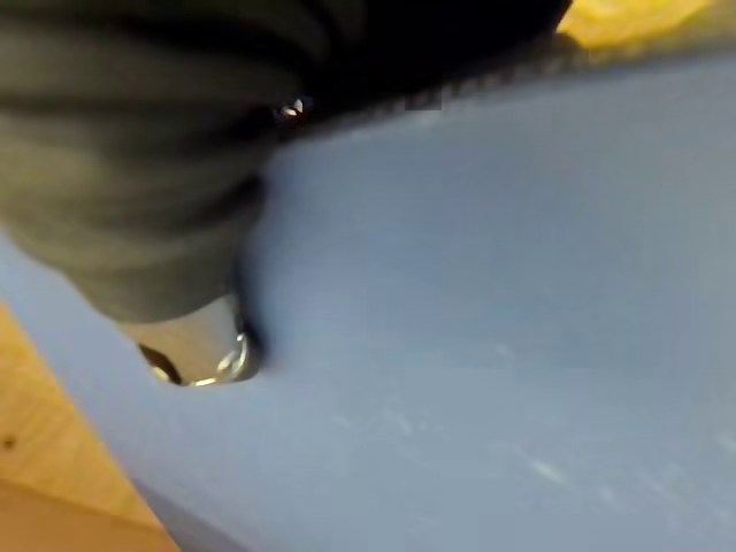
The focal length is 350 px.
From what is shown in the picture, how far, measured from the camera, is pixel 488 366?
0.068 metres

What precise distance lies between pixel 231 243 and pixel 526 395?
0.065 meters

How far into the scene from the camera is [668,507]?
0.083 meters

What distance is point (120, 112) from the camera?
42 mm

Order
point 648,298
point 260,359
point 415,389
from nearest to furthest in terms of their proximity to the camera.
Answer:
point 648,298 < point 415,389 < point 260,359

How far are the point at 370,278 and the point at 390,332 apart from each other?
0.52 inches

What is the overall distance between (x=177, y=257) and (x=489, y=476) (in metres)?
0.084

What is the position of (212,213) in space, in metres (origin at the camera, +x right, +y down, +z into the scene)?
(-0.026, -0.013, 0.061)

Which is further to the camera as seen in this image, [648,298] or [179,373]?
[179,373]

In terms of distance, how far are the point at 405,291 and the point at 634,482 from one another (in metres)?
0.073

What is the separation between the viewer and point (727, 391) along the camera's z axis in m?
0.064

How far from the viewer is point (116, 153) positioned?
1.78 inches

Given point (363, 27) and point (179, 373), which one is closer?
point (363, 27)

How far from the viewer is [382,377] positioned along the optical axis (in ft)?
0.272

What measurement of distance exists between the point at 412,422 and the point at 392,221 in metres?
0.052

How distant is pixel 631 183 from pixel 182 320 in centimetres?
8.3

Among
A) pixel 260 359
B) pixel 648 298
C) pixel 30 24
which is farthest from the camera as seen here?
pixel 260 359

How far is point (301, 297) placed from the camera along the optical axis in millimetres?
82

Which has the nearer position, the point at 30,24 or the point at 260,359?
the point at 30,24

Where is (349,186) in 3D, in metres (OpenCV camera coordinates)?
(-0.002, -0.018, 0.063)

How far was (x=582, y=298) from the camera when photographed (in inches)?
2.59

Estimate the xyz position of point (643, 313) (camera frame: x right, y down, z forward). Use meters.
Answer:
(0.052, 0.005, 0.063)

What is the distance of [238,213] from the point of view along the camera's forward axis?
66 millimetres
